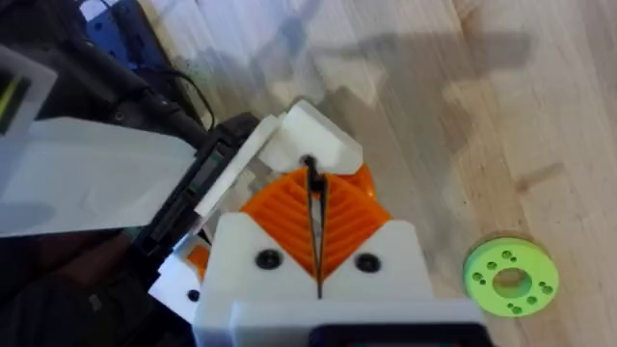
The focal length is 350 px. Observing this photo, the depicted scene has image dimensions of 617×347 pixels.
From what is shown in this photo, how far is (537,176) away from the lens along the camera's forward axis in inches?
13.82

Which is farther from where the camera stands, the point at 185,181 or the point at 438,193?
the point at 438,193

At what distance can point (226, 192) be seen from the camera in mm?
209

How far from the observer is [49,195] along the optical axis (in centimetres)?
15.7

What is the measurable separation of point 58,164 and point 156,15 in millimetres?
286

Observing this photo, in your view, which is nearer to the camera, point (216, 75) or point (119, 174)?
point (119, 174)

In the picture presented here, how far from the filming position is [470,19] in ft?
1.06

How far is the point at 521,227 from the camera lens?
369 millimetres

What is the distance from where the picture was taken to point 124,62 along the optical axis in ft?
1.27

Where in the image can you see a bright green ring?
[510, 276]

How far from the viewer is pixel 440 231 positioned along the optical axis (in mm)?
387

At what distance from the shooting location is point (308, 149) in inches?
7.98

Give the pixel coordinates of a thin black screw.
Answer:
(313, 178)

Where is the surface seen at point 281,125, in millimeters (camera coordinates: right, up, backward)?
(-18, 24, -201)

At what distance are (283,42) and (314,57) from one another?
0.04 metres

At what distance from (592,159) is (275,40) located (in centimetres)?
33.1

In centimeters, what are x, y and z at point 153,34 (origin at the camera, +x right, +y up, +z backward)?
(-17.3, 14.6, -38.3)

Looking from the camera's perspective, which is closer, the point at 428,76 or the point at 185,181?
the point at 185,181
